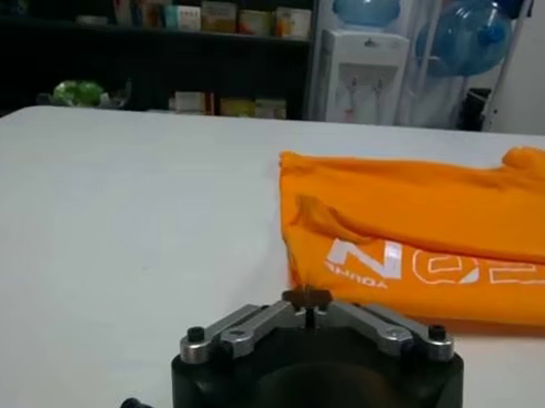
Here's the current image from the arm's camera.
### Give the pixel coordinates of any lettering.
[417, 265]

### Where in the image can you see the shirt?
[462, 223]

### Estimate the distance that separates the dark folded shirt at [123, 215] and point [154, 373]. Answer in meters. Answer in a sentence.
No dark folded shirt in view, so I can't say.

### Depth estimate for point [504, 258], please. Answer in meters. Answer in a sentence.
Point [504, 258] lies at roughly 0.308 meters from the camera.

